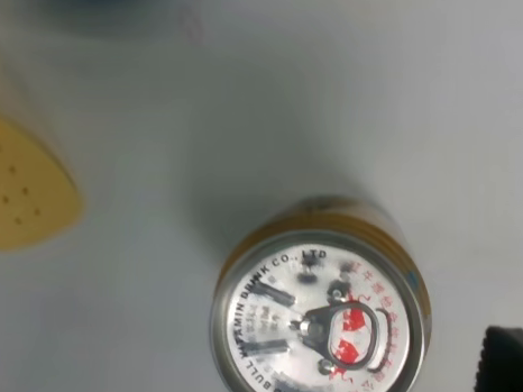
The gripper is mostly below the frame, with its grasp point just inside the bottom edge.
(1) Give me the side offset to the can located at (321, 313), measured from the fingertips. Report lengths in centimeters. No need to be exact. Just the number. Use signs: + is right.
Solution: +3
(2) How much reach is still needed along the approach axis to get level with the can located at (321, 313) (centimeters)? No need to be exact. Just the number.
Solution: 6
